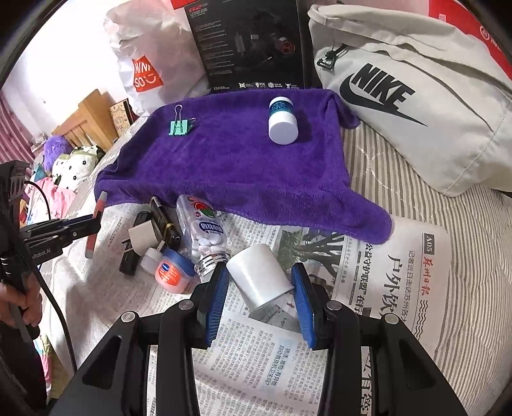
Is the white cylinder too wide to go between the gripper's fingers at their full opening of 15mm? Format: JSON

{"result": true}

Depth relative to the camera, the white charger plug vs the white cylinder: closer or farther? Format: JSON

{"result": "farther"}

Which way, closer to the camera or farther from it, must the white cylinder be carried to arrive at the Vaseline jar? Format: JSON

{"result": "farther"}

Taking the Vaseline jar as the fixed target, in which direction, right or left, must the white cylinder travel within the frame? Format: JSON

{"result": "left"}

